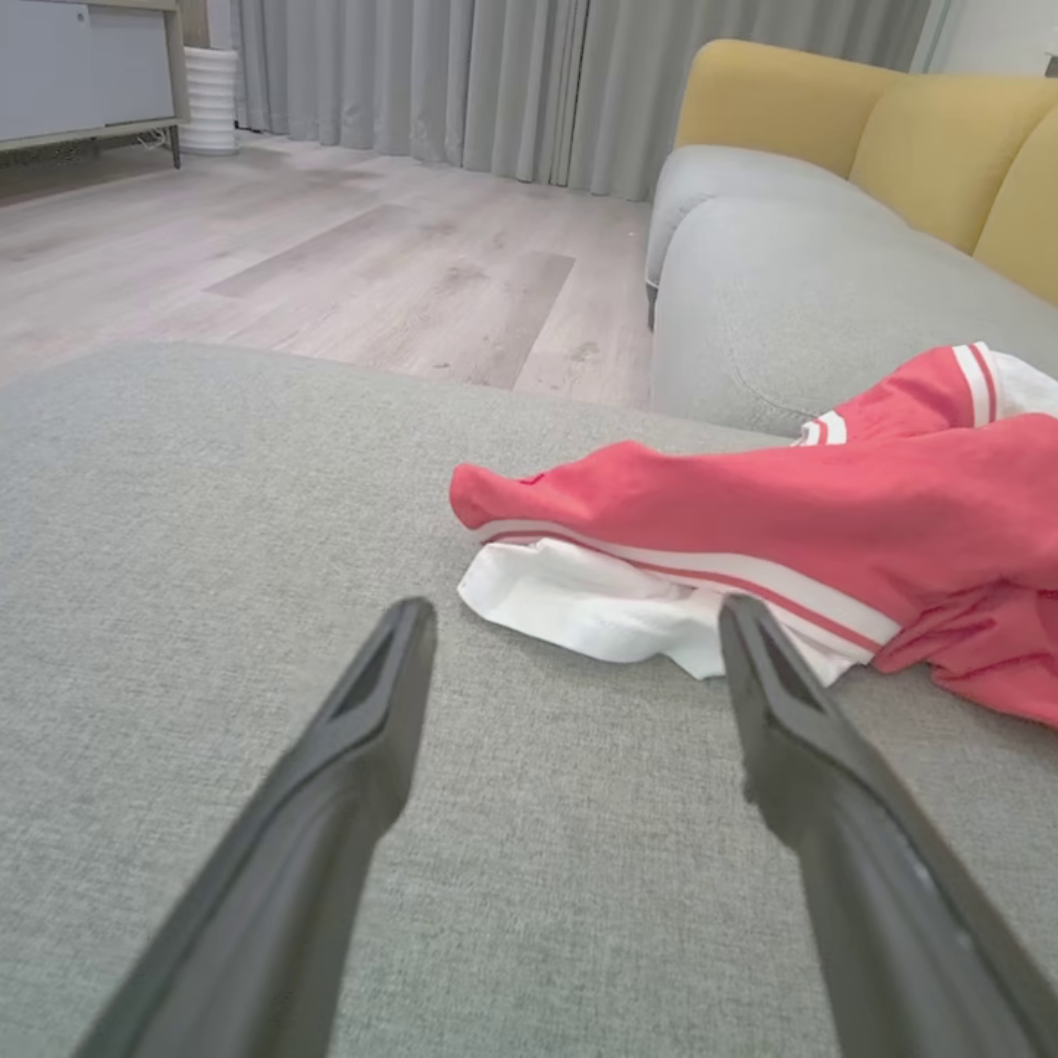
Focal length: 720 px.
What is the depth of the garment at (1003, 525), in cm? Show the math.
Real size: about 9.5 cm
Edge pixels: (949, 687), (1041, 414)
Size in pixels = sqrt((1041 - 949)^2 + (687 - 414)^2) = 288 px
Depth = focal length * real size / size in pixels = 720 * 9.5 / 288 = 23.8 cm
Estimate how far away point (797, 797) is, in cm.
7.9
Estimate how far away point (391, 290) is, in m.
1.73
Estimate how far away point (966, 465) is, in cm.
22.7
